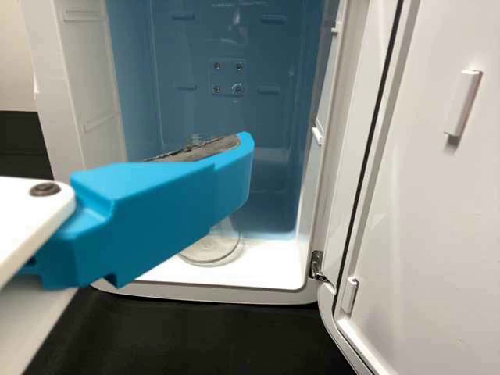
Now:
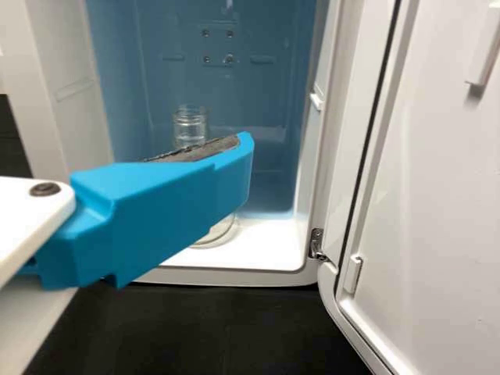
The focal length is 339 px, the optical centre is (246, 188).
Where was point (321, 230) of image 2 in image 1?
[321, 252]
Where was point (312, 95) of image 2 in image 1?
[313, 129]
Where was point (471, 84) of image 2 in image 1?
[449, 135]
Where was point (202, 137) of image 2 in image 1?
hidden
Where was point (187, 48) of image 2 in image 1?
[199, 79]
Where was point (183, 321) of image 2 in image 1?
[190, 336]
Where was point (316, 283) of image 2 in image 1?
[316, 302]
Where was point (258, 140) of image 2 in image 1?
[263, 160]
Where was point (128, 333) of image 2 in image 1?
[139, 346]
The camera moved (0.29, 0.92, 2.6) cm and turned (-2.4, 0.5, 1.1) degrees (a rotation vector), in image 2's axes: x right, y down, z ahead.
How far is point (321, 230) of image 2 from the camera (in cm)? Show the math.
Same point in image 1: (321, 252)
Lens distortion: small
Corrected for the turn = (321, 252) rotated by (2.4, -0.5, -1.1) degrees = (318, 236)
Disparity in y = 236 - 230 = 6 px, too small to triangulate
Estimated depth ≈ 30.4 cm
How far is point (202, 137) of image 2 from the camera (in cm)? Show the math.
Same point in image 1: hidden, so can't triangulate
Estimated depth ≈ 31.4 cm
